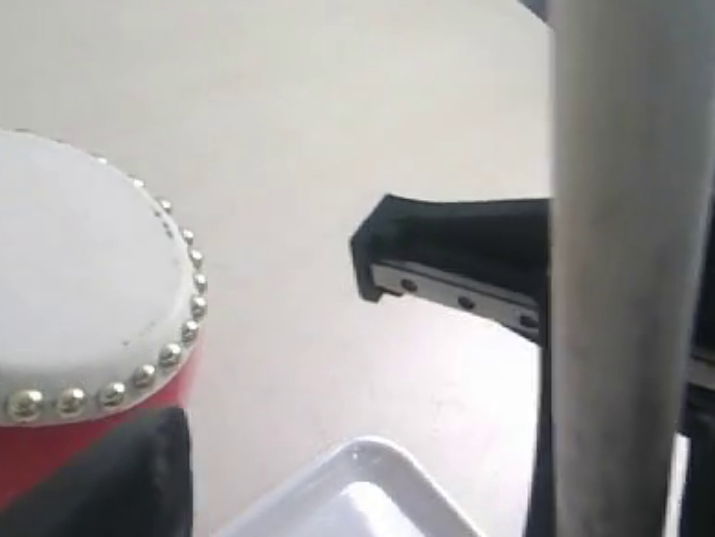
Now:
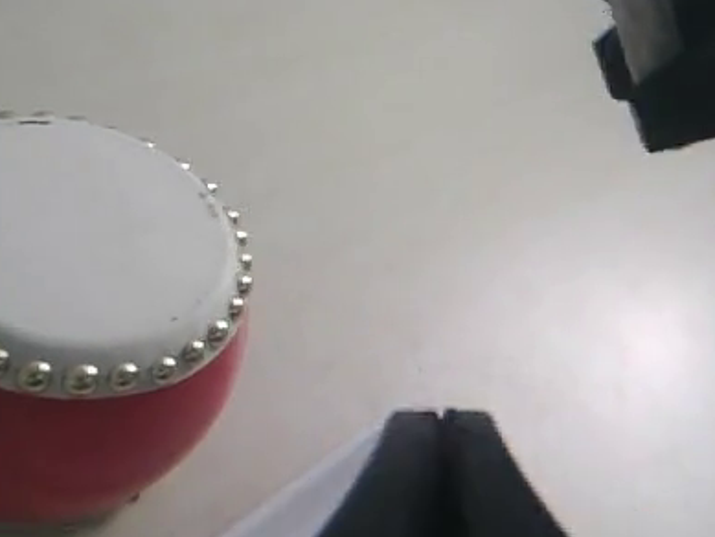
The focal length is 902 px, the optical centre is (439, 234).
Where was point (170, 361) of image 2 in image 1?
[119, 387]
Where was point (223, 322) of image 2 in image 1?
[176, 346]
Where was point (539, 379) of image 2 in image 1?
[491, 407]
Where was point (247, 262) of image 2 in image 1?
[202, 283]
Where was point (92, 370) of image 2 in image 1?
[37, 396]
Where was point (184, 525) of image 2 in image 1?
out of view
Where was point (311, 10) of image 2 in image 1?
[265, 28]
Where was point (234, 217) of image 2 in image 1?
[189, 238]
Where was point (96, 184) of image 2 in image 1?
[44, 200]
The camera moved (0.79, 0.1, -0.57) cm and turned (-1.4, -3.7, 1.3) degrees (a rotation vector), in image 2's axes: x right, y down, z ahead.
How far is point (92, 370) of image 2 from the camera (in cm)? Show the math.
In image 1: (37, 396)
Lens distortion: small
With the camera's turn undone = (37, 396) rotated by (1.4, 3.7, -1.3) degrees = (110, 378)
Disparity in x = 110 - 92 = 18 px
Pixels from centre = 110 - 439 = -329 px
Depth = (focal length × move right - pixels from centre × move ahead) / disparity = (902 × 0.79 - (-329) × (-0.57)) / 18 = (712.58 - 187.53) / 18 = 525.05 / 18 = 29.2 cm
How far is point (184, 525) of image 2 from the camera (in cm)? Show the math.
In image 1: out of view, so can't triangulate
Estimated depth ≈ 37.3 cm
